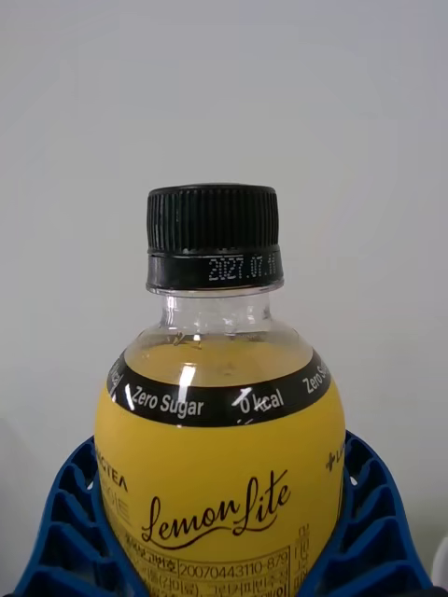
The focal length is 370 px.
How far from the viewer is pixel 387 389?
1.116 ft

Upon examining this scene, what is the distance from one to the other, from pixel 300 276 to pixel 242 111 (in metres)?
0.162

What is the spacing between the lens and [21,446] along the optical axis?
1.363 ft

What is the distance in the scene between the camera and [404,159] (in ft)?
0.981

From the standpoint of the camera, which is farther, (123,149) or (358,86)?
(123,149)

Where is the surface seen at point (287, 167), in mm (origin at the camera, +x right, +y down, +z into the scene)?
(60, -121, 334)

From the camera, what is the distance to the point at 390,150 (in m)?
0.303

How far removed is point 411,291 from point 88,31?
387mm

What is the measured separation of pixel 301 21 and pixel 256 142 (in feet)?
0.354

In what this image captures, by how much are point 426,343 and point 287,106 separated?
24.3 cm

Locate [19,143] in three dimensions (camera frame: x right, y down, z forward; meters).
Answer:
(-0.208, -0.160, 0.370)

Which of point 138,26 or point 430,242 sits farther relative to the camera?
point 138,26

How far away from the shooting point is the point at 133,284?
14.99 inches

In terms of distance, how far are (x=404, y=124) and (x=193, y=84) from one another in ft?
0.624

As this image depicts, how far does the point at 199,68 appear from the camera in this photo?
33.6 centimetres

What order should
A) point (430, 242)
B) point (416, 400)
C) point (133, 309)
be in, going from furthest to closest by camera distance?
point (133, 309) → point (416, 400) → point (430, 242)

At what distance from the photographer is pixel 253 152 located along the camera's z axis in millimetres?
337

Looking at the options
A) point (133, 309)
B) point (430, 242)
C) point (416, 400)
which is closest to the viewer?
point (430, 242)

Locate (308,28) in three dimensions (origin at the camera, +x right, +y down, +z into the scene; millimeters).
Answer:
(75, -237, 317)

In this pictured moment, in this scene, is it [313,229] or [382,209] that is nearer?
[382,209]

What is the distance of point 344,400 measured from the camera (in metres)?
0.361

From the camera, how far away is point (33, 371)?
0.406 m

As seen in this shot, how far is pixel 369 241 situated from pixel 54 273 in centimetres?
31.6
